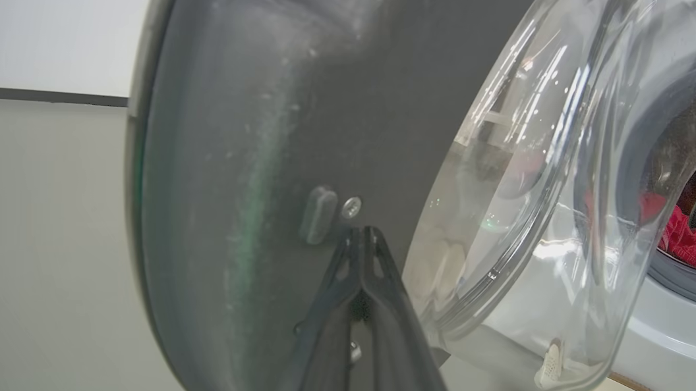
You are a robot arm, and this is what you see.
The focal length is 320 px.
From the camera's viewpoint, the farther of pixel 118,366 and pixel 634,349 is pixel 118,366.
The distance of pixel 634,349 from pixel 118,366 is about 76.8 centimeters.
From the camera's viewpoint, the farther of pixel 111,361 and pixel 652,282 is pixel 111,361.
